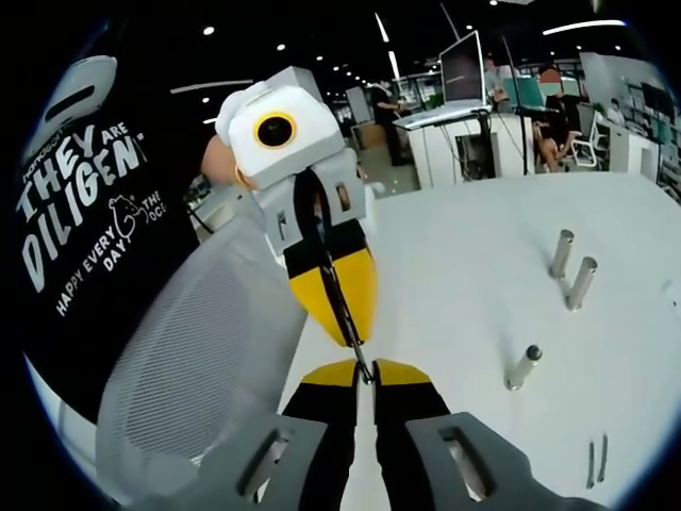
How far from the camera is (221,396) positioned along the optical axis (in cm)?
20.8

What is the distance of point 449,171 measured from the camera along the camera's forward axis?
172.6cm

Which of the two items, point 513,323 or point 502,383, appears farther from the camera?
point 513,323

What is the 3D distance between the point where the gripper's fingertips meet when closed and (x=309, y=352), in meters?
0.155

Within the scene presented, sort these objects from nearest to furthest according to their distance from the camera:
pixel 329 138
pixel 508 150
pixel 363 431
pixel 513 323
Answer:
pixel 329 138, pixel 363 431, pixel 513 323, pixel 508 150

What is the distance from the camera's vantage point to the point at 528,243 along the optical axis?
10.71 inches

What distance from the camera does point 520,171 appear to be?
1.541 metres

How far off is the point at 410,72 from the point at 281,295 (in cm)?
493.9

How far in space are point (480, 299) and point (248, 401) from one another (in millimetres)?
325

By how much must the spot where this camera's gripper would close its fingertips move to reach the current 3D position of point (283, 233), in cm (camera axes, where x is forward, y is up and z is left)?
(2.0, 8.0, 5.1)

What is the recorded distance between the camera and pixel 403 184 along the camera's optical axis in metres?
2.650

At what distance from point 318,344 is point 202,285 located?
0.548 feet

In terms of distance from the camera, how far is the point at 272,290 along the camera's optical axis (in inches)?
13.12

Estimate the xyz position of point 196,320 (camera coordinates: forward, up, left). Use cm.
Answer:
(21.8, -7.3, 19.1)

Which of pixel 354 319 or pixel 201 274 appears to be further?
pixel 201 274

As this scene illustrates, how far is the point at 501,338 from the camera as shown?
18.9 centimetres

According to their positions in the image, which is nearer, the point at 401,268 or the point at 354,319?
the point at 354,319

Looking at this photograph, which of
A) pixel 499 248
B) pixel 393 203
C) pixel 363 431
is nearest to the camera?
pixel 363 431

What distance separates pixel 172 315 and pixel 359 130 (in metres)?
4.984

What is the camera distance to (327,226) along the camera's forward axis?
13.7cm

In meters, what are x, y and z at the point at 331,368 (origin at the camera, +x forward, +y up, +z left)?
(0.098, -0.051, 0.011)

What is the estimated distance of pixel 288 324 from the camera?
329 mm

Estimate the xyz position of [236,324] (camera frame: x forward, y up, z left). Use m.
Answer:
(0.270, -0.087, 0.161)

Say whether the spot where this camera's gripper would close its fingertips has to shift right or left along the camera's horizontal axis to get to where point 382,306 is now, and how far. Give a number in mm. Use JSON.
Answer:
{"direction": "right", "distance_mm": 32}

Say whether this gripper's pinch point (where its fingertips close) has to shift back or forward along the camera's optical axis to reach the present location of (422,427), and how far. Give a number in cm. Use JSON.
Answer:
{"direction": "back", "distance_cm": 7.4}

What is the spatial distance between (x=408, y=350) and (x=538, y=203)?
395mm

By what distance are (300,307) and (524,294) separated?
321 millimetres
